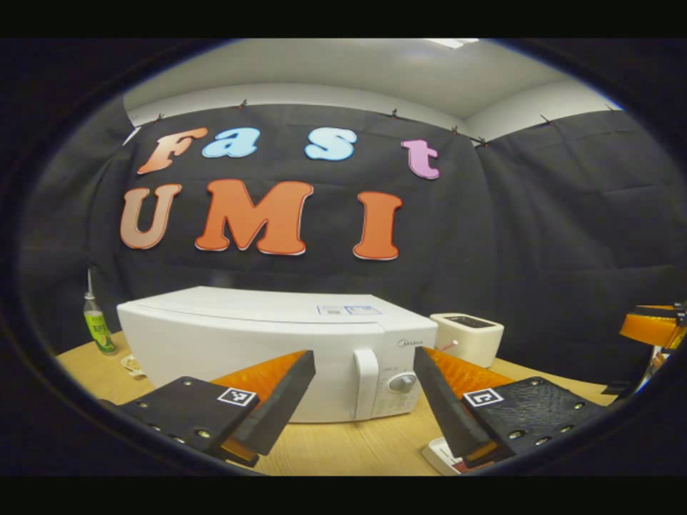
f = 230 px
[request] Depth to the spot at pixel x=356, y=175, please. (in centimeters) Just the number.
[reply] 79.1
[request] Depth to the spot at pixel x=403, y=397, please. (in centimeters) Just the number.
[reply] 26.6
[request] Depth to the spot at pixel x=270, y=146, please. (in centimeters) Just the number.
[reply] 78.5
[request] Depth to the spot at pixel x=398, y=160, please. (in centimeters) Just the number.
[reply] 83.2
[request] Depth to the spot at pixel x=241, y=134, please. (in centimeters) Just the number.
[reply] 79.4
[request] Depth to the spot at pixel x=243, y=383, please. (in centimeters) Just the number.
[reply] 9.7
